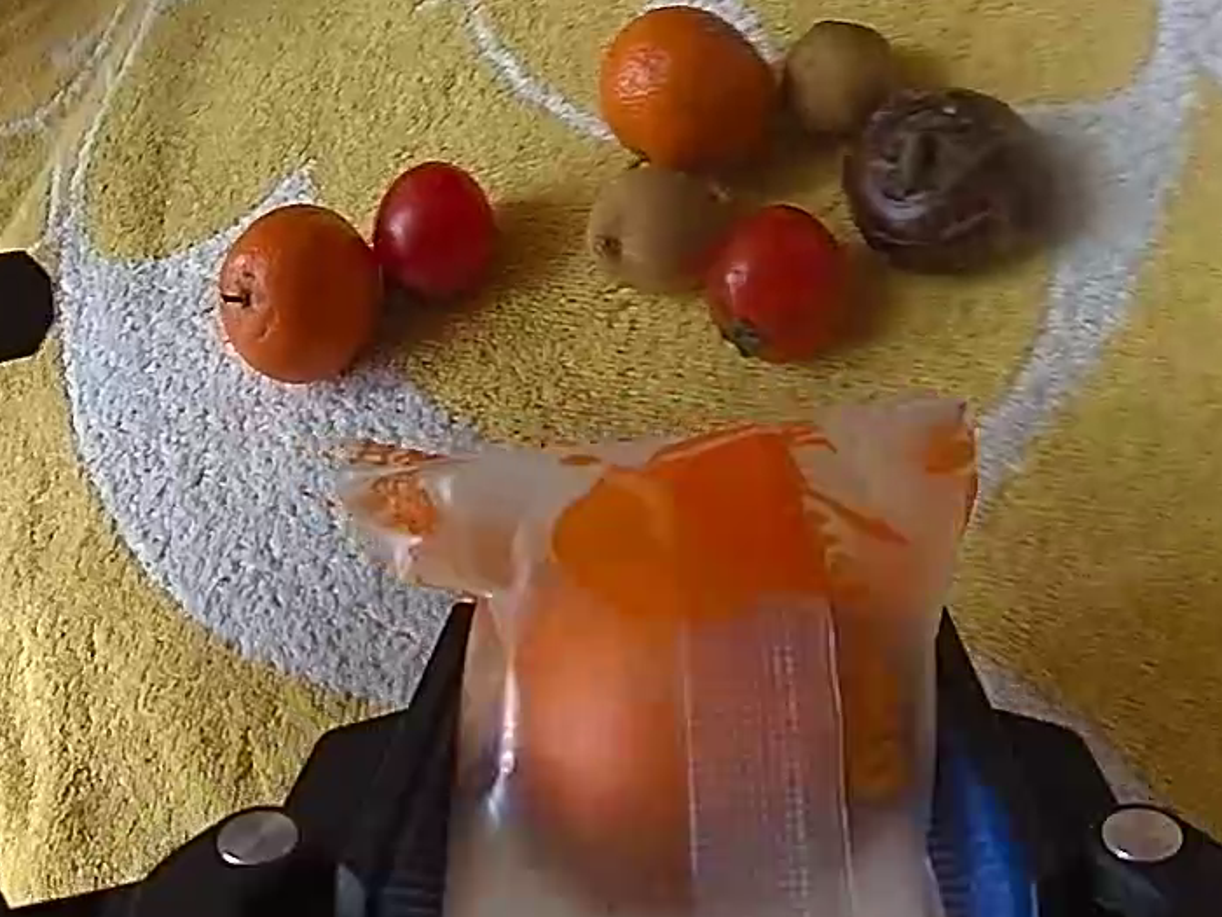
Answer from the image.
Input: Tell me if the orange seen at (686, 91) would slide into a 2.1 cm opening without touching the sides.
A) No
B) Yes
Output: A
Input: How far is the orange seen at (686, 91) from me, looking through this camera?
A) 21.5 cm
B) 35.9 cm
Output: A
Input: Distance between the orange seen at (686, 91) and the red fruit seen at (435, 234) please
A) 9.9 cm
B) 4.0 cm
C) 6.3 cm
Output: C
